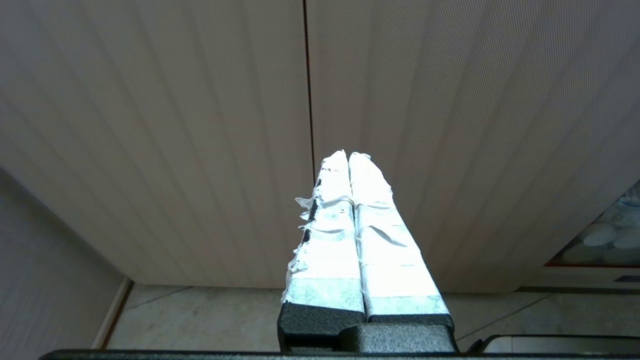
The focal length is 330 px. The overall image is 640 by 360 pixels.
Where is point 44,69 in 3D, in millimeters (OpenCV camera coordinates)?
(-275, -113, 321)

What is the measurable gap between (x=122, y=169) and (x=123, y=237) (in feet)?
0.680

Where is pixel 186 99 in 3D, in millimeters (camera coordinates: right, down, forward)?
(-140, -88, 338)

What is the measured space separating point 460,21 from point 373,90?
0.307ft

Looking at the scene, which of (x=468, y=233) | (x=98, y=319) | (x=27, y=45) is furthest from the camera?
(x=98, y=319)

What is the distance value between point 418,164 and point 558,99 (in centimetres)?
15.4

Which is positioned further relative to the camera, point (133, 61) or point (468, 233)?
point (468, 233)

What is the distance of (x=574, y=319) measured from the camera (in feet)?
2.339

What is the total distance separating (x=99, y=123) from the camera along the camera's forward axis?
372 mm

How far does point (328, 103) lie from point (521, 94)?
19.2 centimetres

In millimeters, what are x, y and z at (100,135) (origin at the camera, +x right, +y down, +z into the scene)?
(-263, -57, 387)

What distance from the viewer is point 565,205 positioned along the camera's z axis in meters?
0.457

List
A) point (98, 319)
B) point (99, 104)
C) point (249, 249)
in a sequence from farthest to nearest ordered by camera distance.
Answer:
point (98, 319) → point (249, 249) → point (99, 104)

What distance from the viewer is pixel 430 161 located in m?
0.398

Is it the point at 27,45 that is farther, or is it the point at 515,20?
the point at 27,45

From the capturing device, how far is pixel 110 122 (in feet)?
1.214

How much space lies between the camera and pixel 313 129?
36.3cm

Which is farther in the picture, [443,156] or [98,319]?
[98,319]

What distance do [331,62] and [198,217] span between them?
337 mm

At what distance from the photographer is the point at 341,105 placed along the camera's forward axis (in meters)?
0.337

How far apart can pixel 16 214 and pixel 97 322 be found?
11.81 inches

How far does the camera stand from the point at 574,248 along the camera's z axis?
2.198 ft

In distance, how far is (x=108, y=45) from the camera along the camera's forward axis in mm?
297
